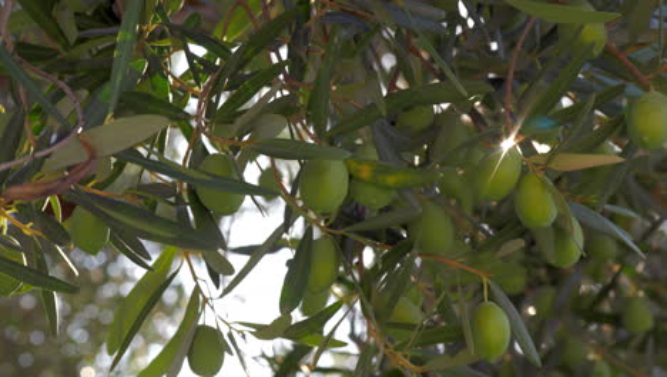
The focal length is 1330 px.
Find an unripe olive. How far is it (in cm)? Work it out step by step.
Position in the image: (214, 194)
Endpoints: (215, 153), (223, 214)
Size in the image = √((223 - 215)² + (214 - 153)²) = 62 px
Real size ≈ 2.1 cm
Depth = focal length × real size / size in the image = 1330 × 2.1 / 62 = 45.0 cm
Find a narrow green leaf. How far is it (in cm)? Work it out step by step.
Position in the image: (408, 102)
Endpoints: (329, 130), (488, 84)
Size in the image = √((488 - 329)² + (130 - 84)²) = 166 px
Real size ≈ 5.8 cm
Depth = focal length × real size / size in the image = 1330 × 5.8 / 166 = 46.5 cm
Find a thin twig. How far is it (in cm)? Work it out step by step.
Position in the image: (512, 72)
Endpoints: (508, 129), (530, 17)
Size in the image = √((530 - 508)² + (129 - 17)²) = 114 px
Real size ≈ 4.1 cm
Depth = focal length × real size / size in the image = 1330 × 4.1 / 114 = 47.8 cm
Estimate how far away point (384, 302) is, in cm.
49.6
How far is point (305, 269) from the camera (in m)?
0.49
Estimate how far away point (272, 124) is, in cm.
45.2
